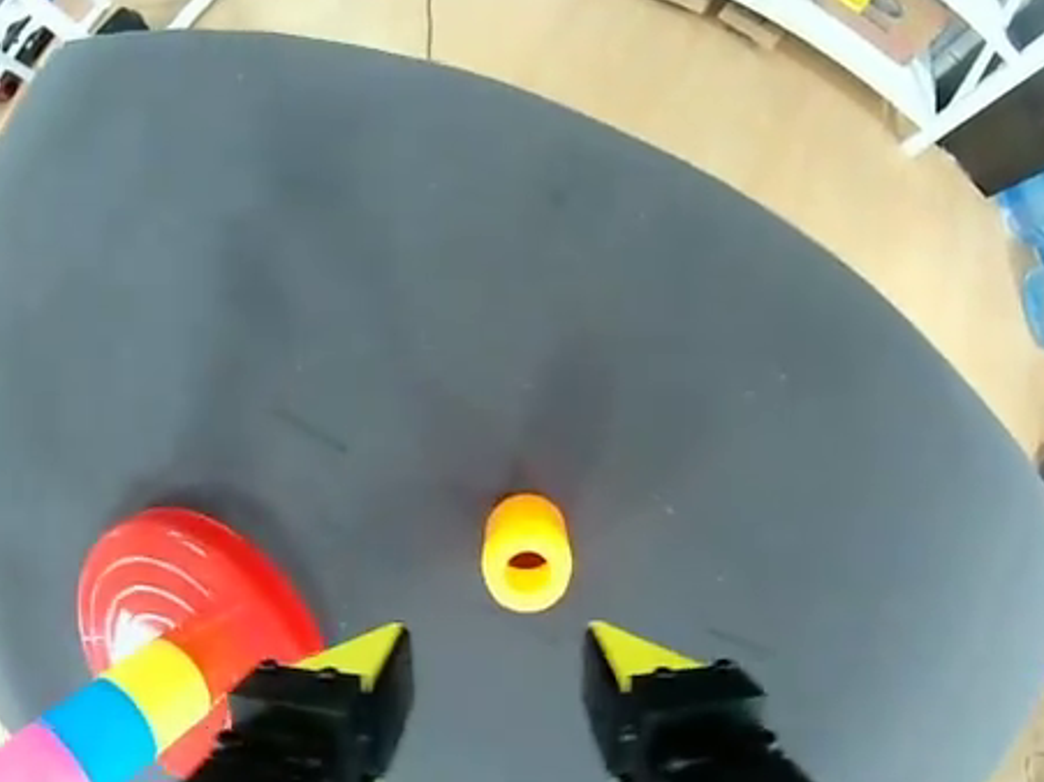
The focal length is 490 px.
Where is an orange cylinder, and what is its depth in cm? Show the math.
Location: (528, 551)
Endpoints: (482, 552), (570, 552)
Span in pixels = 570 - 482 = 88 px
Physical span ≈ 3.0 cm
Depth = focal length · physical span / span in pixels = 490 · 3.0 / 88 = 16.7 cm
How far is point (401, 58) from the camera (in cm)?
19.3
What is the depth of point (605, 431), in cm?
20.1
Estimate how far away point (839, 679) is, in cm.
20.5
